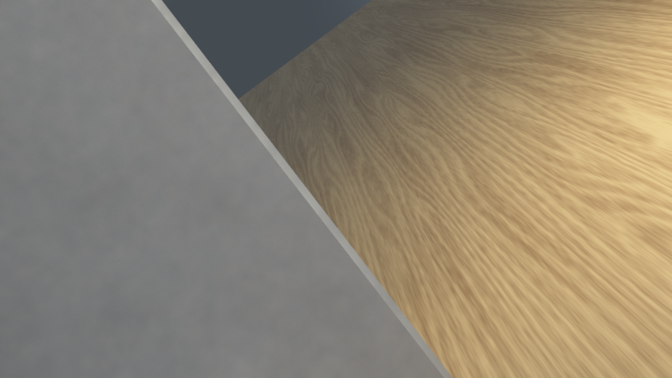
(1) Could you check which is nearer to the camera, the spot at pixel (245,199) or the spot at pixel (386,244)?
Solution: The spot at pixel (245,199) is closer to the camera.
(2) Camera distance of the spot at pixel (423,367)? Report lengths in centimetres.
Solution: Estimated at 62.1 centimetres.
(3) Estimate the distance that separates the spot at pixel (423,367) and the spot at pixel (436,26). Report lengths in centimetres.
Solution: 193.3 centimetres
